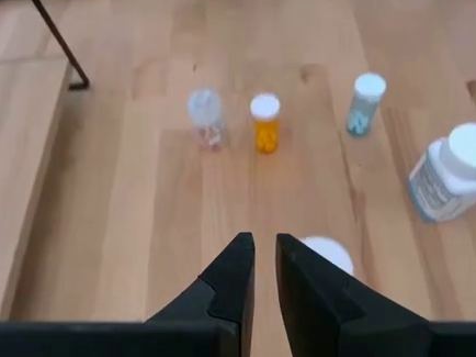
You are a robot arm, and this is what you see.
Prompt: Viewed from the camera, which direction does the orange bottle at pixel x=264, y=102 move if it trades places with the white cap at pixel x=474, y=152: left or right? Return JSON.
Response: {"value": "right"}

Prompt: Is the white cap at pixel x=474, y=152's pixel x-coordinate less than half the image width? Return JSON.
Response: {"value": "no"}

